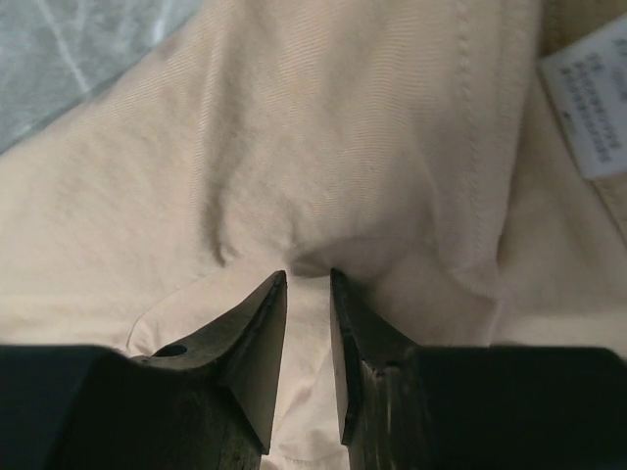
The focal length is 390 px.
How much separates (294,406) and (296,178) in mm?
121

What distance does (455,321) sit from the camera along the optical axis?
0.14 meters

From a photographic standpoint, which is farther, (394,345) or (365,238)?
(365,238)

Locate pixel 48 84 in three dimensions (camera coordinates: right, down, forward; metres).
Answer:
(-0.110, -0.060, 0.153)

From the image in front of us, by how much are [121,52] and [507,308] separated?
15.6cm

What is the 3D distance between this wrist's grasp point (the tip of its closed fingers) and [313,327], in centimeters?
2.5

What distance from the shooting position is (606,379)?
3.2 cm

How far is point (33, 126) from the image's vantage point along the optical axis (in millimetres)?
172

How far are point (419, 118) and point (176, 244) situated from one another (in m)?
0.11

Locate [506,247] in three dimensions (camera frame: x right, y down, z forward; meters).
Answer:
(0.056, 0.004, 0.116)

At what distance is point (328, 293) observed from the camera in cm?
15.0

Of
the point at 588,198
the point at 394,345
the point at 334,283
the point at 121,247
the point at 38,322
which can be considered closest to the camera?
the point at 394,345

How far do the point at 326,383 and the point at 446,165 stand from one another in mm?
115

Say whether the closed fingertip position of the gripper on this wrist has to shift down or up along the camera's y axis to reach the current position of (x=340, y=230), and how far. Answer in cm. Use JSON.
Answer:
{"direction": "up", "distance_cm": 1.9}

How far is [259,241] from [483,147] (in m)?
0.08

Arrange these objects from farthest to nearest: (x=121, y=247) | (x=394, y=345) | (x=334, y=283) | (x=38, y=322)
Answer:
(x=38, y=322), (x=121, y=247), (x=334, y=283), (x=394, y=345)

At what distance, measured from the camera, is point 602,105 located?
8.8 cm

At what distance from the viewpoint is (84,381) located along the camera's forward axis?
0.03 m

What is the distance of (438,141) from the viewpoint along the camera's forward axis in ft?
0.34

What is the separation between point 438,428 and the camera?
0.098ft

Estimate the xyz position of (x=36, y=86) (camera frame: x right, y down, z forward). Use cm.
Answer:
(-11.7, -6.0, 15.7)

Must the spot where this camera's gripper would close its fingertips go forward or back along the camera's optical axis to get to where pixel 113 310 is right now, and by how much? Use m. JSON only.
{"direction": "forward", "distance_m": 0.049}

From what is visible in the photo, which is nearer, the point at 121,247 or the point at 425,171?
the point at 425,171

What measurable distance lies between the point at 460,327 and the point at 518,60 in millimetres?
87

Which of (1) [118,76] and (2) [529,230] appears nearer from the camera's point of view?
(2) [529,230]

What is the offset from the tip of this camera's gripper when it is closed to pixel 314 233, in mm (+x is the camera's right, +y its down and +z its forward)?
(3, -18, -14)

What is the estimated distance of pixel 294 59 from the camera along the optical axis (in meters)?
0.11
